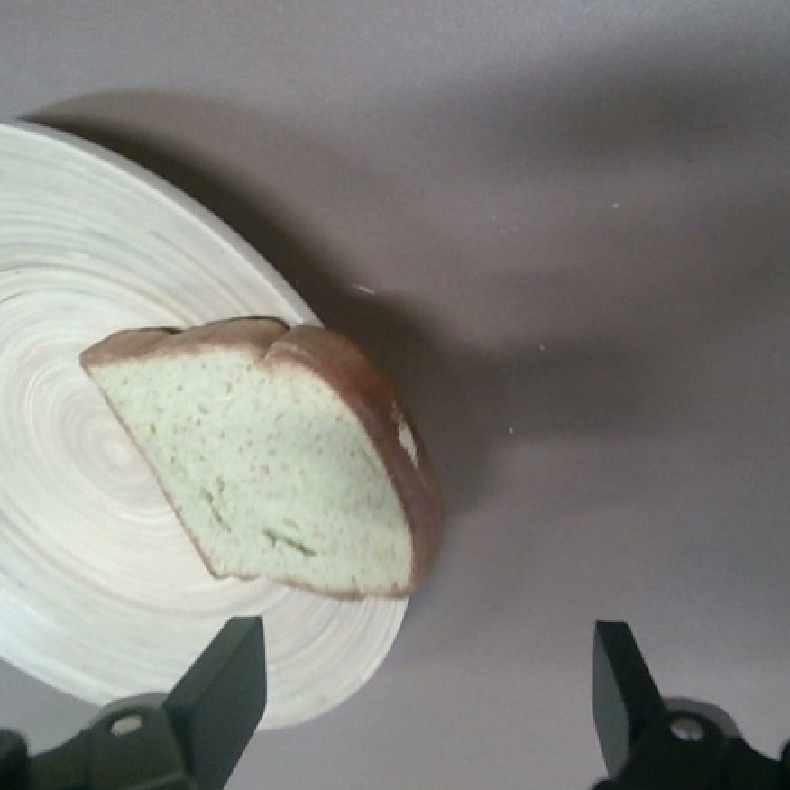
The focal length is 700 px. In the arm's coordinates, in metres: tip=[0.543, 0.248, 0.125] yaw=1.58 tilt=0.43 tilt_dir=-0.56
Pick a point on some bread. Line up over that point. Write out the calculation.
Bread: pixel (269, 473)
Going straight down, the gripper lands at: (525, 402)
Error right in the image ≈ -0.083 m
Error up in the image ≈ -0.009 m
Image right, in the arm's axes = (cos(yaw), sin(yaw)) = (cos(1.58), sin(1.58)) = (-0.009, 1.000)
Image up, in the arm's axes = (-sin(yaw), cos(yaw)) = (-1.000, -0.009)
Move = error right · image right + error up · image up = -0.083 · (-0.009, 1.000) + (-0.009) · (-1.000, -0.009) = (0.010, -0.083) m
Goal = tip + move = (0.543, 0.248) + (0.010, -0.083) = (0.553, 0.165) m
Length of the move = √(0.010² + (-0.083)²) = 0.084 m
Lined up before the move (within 0.02 m)? 0.084 ≥ 0.02, so no
